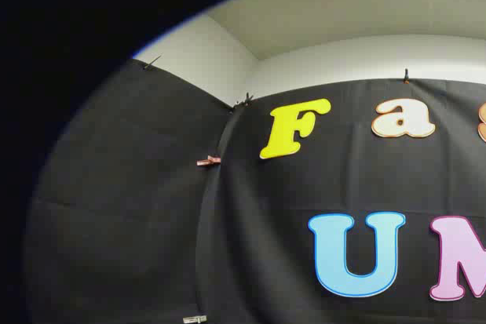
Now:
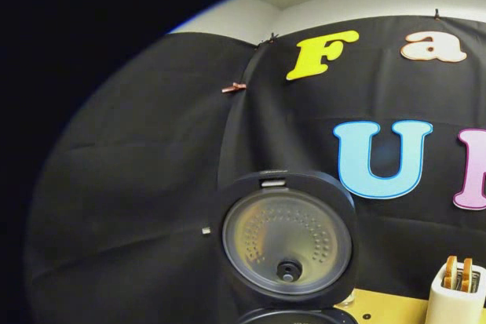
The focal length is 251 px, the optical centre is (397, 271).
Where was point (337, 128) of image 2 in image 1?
[312, 221]
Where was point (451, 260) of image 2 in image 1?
out of view
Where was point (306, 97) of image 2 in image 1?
[280, 181]
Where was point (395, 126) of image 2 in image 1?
[369, 219]
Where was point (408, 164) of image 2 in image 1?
[384, 260]
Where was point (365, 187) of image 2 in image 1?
[343, 286]
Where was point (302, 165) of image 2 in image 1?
[278, 260]
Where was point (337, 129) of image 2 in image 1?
[312, 223]
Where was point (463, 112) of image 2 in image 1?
[434, 197]
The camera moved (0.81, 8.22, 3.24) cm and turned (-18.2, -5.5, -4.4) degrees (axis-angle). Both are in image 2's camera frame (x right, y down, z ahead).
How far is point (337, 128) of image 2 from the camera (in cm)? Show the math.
Match in image 1: (312, 221)
Lens distortion: too large to triangulate
Estimated depth ≈ 71.5 cm
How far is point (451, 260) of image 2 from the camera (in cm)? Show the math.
Match in image 1: out of view, so can't triangulate
Estimated depth ≈ 59.0 cm
